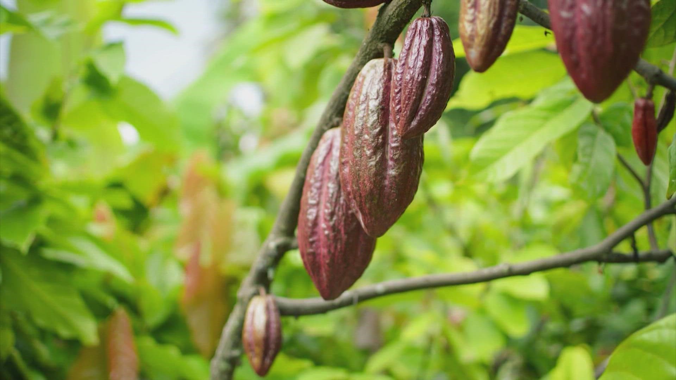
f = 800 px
the depth at the ripe cacao pod at x=376, y=153?
[1] 139.9 cm
[2] 41.2 cm
[3] 75.9 cm
[4] 22.4 cm
Answer: [3] 75.9 cm
i wonder if the ripe cacao pod at x=376, y=153 is wider than 19 cm
[1] No
[2] Yes
Answer: [1] No
What's the green leaf at x=526, y=134's width?
[1] 11.4 cm
[2] 6.8 cm
Answer: [2] 6.8 cm
What's the overall length of the ripe cacao pod at x=376, y=153?
[1] 16.6 cm
[2] 76.1 cm
[3] 7.8 cm
[4] 35.5 cm
Answer: [1] 16.6 cm
